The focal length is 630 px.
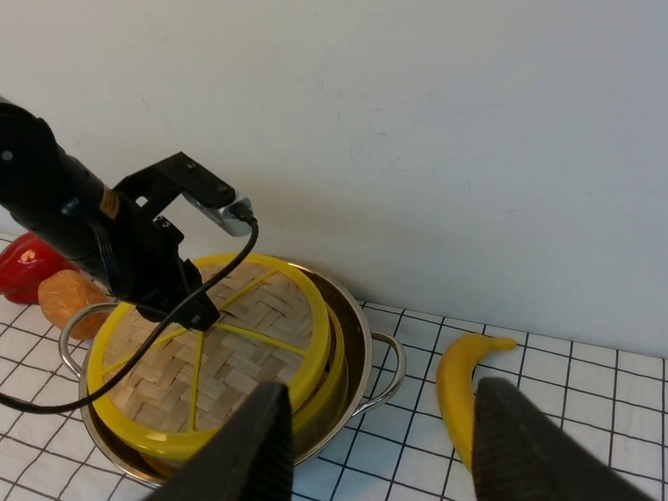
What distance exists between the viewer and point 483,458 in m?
0.108

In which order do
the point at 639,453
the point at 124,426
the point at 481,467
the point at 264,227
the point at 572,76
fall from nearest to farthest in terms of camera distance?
1. the point at 481,467
2. the point at 572,76
3. the point at 124,426
4. the point at 639,453
5. the point at 264,227

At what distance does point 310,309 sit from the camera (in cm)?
62.3

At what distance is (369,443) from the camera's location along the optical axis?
62.1cm

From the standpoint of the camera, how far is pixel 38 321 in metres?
0.809

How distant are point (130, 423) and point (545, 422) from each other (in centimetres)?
51.5

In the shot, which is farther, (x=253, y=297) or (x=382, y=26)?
(x=253, y=297)

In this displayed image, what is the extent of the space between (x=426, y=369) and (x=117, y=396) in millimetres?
313

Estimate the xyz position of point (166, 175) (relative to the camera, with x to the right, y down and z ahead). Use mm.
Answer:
(-138, -62, 530)

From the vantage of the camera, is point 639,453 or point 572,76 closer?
point 572,76

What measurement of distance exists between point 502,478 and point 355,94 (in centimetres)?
51.3

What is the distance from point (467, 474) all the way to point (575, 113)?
34.2cm

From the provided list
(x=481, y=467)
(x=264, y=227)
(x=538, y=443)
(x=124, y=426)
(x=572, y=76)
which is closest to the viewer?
(x=538, y=443)

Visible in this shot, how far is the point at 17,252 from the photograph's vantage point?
77.4cm

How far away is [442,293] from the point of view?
2.339ft

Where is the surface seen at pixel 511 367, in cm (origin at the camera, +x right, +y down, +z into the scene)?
(19.3, 12.7, 67.6)

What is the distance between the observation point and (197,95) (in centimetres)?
63.7

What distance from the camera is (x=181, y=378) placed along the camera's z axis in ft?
1.863

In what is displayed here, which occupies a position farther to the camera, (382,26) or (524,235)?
(524,235)

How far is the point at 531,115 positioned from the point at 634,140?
8.8cm

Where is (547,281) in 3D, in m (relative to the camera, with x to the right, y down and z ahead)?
(0.223, 0.032, 0.652)

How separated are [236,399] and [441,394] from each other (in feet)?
0.690

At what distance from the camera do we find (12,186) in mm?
398
